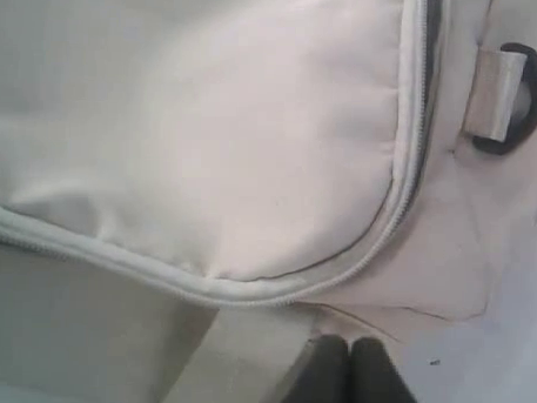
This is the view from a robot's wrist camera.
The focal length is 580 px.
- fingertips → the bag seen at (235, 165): 0.14m
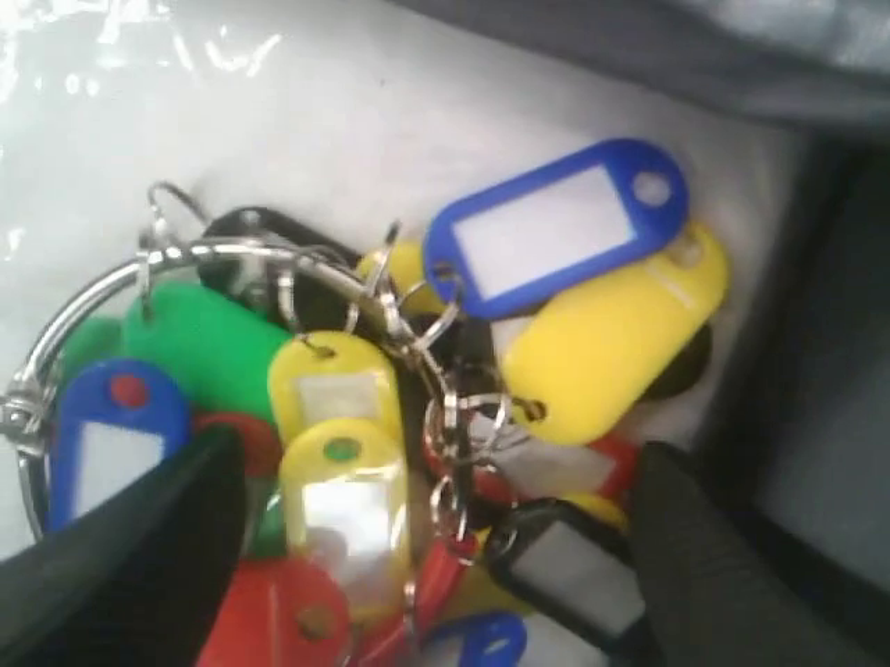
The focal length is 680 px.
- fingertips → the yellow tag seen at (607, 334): 0.04m
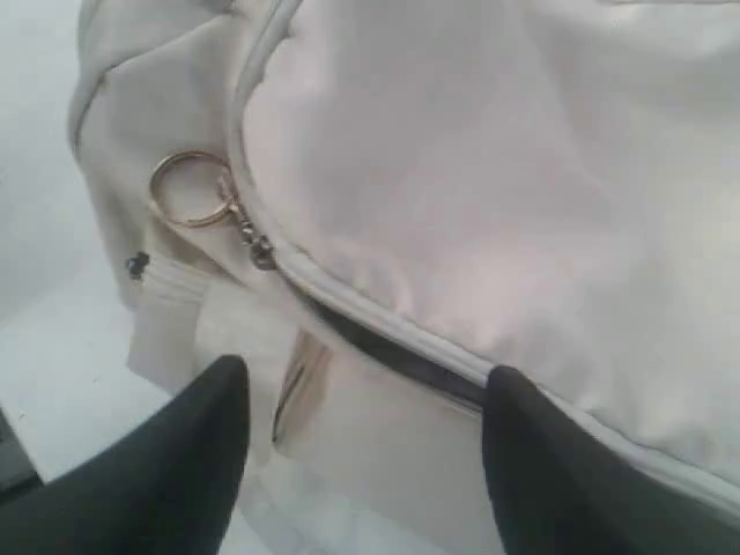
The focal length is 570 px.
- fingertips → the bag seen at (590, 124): 0.22m
